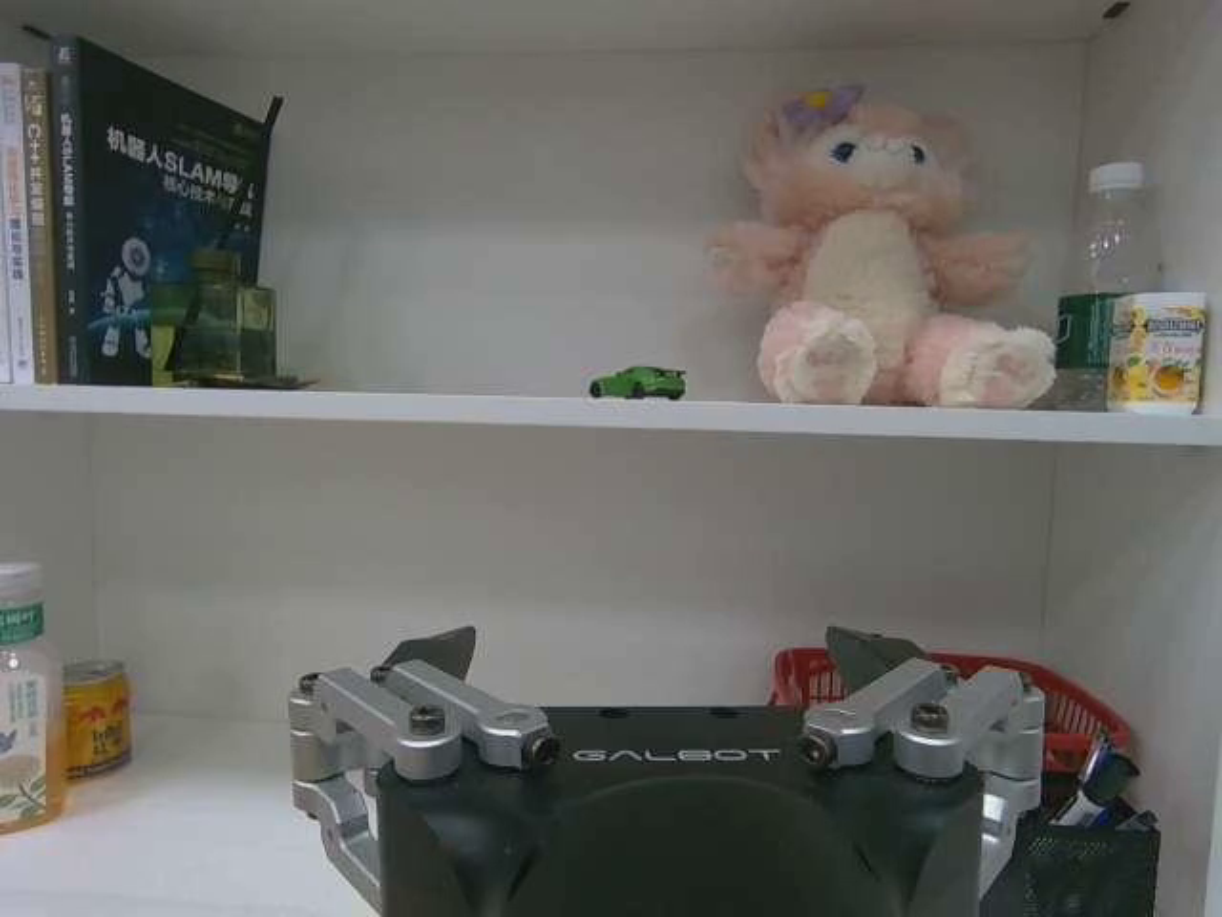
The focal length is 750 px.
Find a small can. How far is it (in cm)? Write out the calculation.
Pixel: (88, 717)
Endpoints: (94, 661), (100, 772)
Span in the image = sqrt((100 - 94)**2 + (772 - 661)**2) = 111 px
Actual span ~ 9.6 cm
Distance from the camera = focal length * actual span / span in the image = 750 * 9.6 / 111 = 64.9 cm
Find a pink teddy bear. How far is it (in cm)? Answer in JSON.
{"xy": [877, 258], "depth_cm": 57.0}
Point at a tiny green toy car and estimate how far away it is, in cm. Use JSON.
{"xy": [640, 383], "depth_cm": 53.6}
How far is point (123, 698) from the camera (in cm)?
67.6
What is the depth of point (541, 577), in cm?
74.4
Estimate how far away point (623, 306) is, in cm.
71.2
